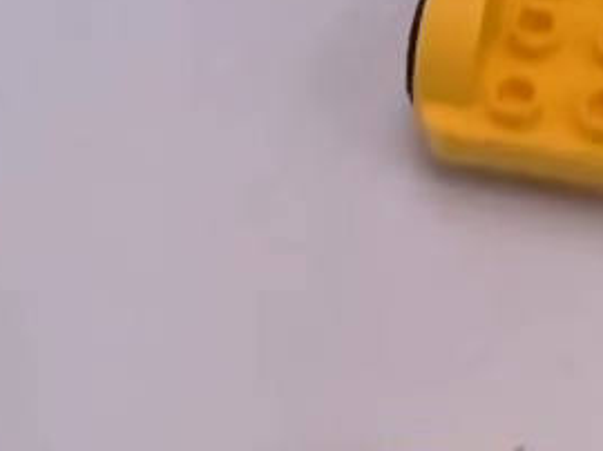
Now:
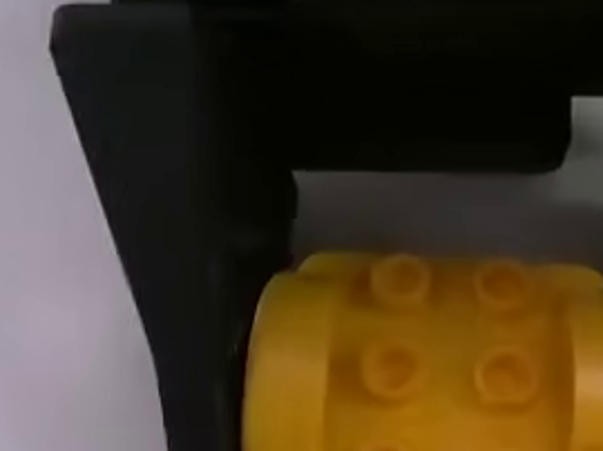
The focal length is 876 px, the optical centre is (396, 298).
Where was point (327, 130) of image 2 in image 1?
out of view
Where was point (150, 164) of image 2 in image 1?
out of view
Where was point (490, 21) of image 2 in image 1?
out of view
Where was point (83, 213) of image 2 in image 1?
out of view
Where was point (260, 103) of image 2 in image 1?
out of view
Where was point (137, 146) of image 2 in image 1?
out of view
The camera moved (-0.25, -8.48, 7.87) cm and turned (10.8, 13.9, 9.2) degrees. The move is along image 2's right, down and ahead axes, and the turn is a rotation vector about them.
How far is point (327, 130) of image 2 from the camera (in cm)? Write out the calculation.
Same point in image 1: out of view, so can't triangulate
Depth by eye ≈ 14.1 cm
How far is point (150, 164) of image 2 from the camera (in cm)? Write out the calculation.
Same point in image 1: out of view, so can't triangulate
Depth by eye ≈ 10.3 cm
